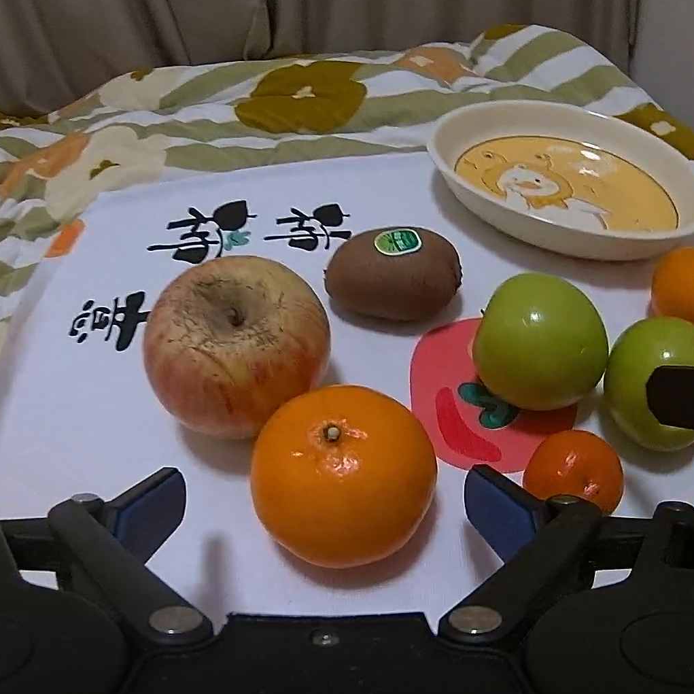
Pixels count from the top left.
Suppose the red-yellow apple gets carried past the kiwi to its far side. Would it go right or left across the image? Format: JSON
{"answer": "right"}

Explaining to a person looking back at the camera: is the kiwi on their left or right relative to the red-yellow apple? Format: JSON
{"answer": "left"}

